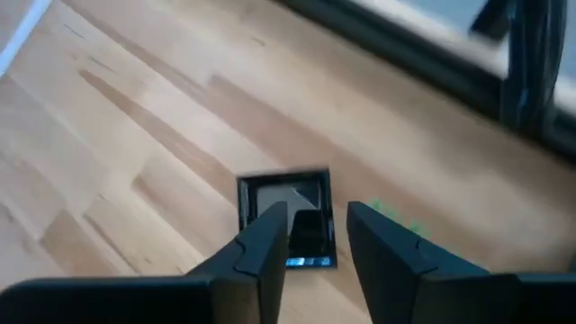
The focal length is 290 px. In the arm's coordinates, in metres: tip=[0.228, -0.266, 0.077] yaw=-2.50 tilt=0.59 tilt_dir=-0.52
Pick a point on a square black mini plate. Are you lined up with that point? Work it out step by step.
Square black mini plate: pixel (299, 188)
Going straight down, the gripper lands at: (343, 212)
Error right in the picture: about -0.027 m
Error up in the picture: about 0.015 m
Picture right, in the arm's axes = (cos(yaw), sin(yaw)) = (cos(-2.50), sin(-2.50)) = (-0.801, -0.598)
Picture up, in the arm's axes = (-sin(yaw), cos(yaw)) = (0.598, -0.801)
Move = error right * picture right + error up * picture up = -0.027 * (-0.801, -0.598) + 0.015 * (0.598, -0.801) = (0.031, 0.004) m
Target = tip + move = (0.228, -0.266) + (0.031, 0.004) = (0.259, -0.262) m
Distance to move = sqrt(0.031^2 + 0.004^2) = 0.031 m
Lined up (within 0.02 m)? 0.031 >= 0.02, so no
